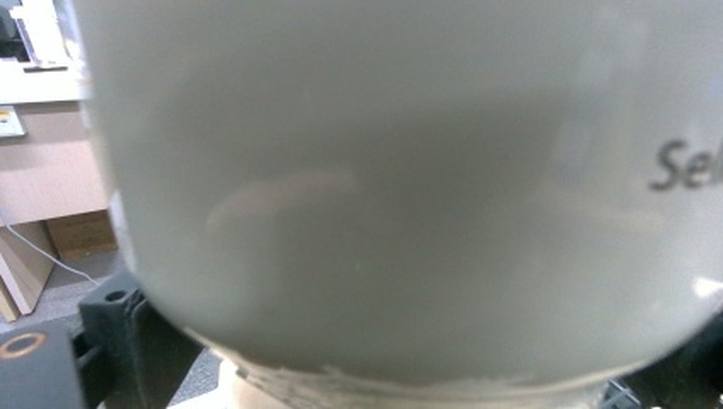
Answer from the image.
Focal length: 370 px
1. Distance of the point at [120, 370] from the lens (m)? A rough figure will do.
Depth: 0.07 meters.
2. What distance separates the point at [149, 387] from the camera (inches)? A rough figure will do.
Around 3 inches.
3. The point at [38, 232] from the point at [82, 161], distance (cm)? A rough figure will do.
roughly 42 centimeters
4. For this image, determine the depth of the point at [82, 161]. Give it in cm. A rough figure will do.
It's roughly 110 centimeters from the lens.
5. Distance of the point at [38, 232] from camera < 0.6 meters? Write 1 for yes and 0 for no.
0
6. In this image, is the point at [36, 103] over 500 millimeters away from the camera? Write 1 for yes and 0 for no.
1
